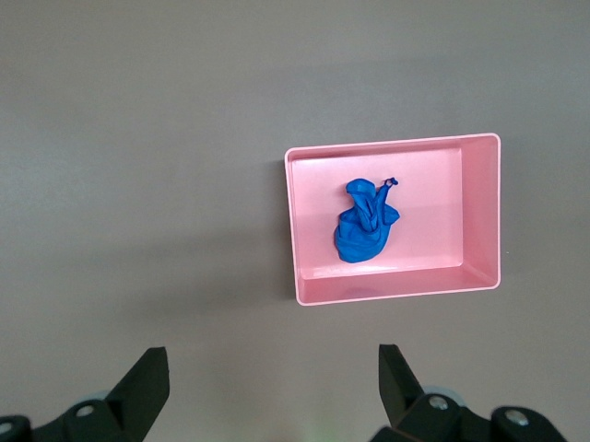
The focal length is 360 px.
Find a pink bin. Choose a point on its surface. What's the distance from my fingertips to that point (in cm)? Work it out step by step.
Where the fingertips would meet: pixel (273, 352), depth ≈ 16.4 cm
Pink bin: pixel (441, 249), depth ≈ 64.6 cm
Ahead = object depth - fingertip depth = 64.6 - 16.4 = 48.2 cm
Right of the fingertips ≈ 27.2 cm
Down from the fingertips ≈ -1.1 cm
Total distance = √(ahead² + right² + down²) = √(48.2² + 27.2² + (-1.1)²) = 55.4 cm
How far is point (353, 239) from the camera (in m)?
0.615
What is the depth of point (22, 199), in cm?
61.3
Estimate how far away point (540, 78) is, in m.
0.604
